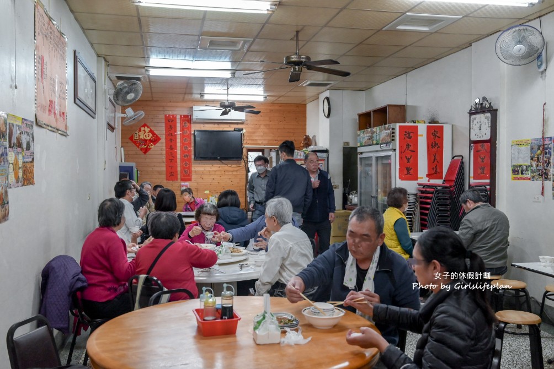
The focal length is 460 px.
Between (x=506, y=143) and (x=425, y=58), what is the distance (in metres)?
2.16

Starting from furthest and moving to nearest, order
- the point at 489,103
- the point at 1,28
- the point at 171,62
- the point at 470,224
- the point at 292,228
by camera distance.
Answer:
the point at 171,62
the point at 489,103
the point at 470,224
the point at 292,228
the point at 1,28

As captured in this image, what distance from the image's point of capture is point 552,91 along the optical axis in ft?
16.3

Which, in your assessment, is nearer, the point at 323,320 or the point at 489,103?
the point at 323,320

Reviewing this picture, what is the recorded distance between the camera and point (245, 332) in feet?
7.10

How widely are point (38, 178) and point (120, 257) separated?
32.9 inches

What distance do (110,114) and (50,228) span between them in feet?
13.9

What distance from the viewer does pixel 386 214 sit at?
5.16 metres

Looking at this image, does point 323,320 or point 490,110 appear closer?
point 323,320

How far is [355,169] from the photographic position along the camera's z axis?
394 inches

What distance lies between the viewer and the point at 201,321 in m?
2.11

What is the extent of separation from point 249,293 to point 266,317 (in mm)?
2093

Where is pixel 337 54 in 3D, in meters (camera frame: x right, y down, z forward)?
(0.91, -1.97, 6.92)

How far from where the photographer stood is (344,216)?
920cm

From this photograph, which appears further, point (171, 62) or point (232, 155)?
point (232, 155)

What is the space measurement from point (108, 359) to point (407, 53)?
6260 millimetres

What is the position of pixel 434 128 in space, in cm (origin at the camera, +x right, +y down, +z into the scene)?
(237, -85, 690)

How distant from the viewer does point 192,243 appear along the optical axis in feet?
15.3

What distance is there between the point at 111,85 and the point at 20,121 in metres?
6.18

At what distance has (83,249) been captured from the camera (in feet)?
12.0

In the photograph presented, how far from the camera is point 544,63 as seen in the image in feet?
16.6

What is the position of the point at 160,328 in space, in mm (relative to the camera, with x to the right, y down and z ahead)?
(-567, 701, 2232)

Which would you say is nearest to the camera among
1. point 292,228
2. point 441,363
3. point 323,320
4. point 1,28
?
point 441,363
